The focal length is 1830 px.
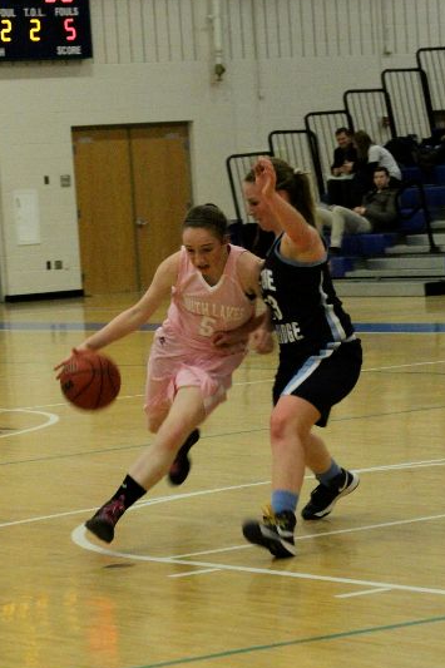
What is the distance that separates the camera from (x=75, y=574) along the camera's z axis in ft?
21.3

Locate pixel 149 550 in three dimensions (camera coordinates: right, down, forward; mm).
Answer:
(-273, 814, 6882)

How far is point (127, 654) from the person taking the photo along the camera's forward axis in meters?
5.24

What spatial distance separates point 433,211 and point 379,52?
4.82m

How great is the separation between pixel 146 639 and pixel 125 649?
0.12 meters

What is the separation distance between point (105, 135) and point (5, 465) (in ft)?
56.4

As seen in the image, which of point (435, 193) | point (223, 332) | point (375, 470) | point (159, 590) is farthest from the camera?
point (435, 193)

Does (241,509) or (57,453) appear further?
(57,453)

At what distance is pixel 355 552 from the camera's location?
6661 mm

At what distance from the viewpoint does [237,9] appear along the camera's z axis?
2672 cm

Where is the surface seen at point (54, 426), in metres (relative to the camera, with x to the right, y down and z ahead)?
(-1.02, 0.56, 11.14)

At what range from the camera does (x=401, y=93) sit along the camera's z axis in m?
27.8

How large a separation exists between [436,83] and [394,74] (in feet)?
2.37

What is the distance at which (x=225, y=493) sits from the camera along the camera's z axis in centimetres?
815

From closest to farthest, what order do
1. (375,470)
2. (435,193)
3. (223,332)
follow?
(223,332) → (375,470) → (435,193)

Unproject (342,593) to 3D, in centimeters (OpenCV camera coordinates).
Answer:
(39, 84, 594)

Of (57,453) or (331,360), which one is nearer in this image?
(331,360)

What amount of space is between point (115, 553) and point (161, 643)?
151cm

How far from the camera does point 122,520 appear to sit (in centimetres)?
760

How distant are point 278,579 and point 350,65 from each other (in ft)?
72.3

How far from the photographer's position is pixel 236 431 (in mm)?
10318

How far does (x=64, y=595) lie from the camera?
6113 mm

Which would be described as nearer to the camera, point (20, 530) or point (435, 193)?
point (20, 530)
